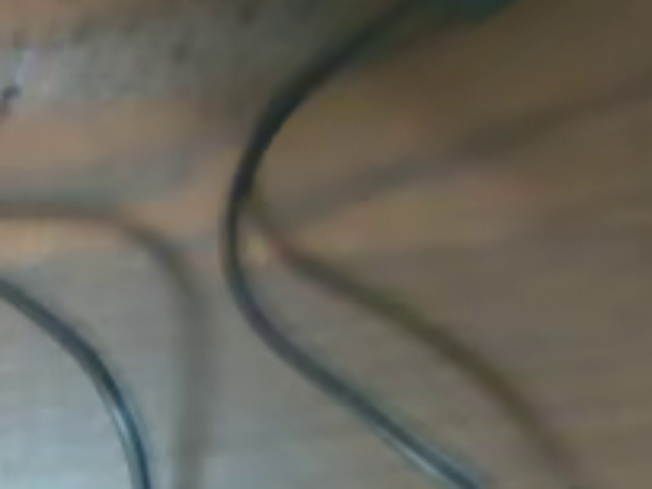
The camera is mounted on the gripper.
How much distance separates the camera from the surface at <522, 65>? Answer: 22.3 cm
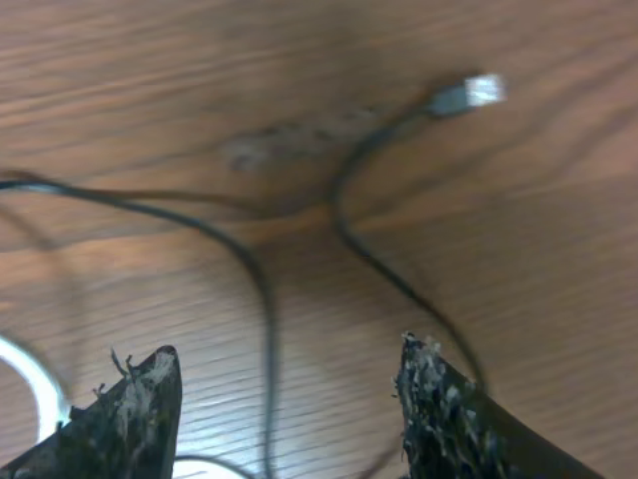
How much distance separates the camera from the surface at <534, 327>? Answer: 19.5 cm
